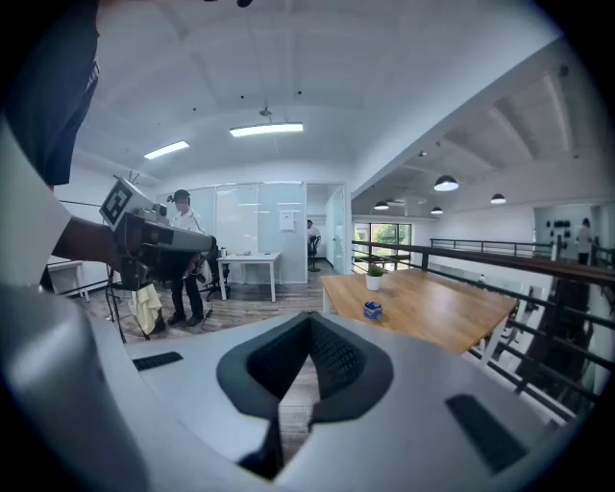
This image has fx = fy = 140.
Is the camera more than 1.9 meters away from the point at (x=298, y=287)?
yes

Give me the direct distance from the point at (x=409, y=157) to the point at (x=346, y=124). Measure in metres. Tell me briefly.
Around 1.80 meters, point to point.

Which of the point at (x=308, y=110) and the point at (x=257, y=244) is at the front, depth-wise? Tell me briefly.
The point at (x=308, y=110) is closer to the camera.

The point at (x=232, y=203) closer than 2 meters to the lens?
no

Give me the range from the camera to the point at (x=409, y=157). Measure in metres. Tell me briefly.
The point at (x=409, y=157) sits about 1.54 meters away.

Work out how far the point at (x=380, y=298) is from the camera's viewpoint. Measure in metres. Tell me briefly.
Approximately 0.76 meters.

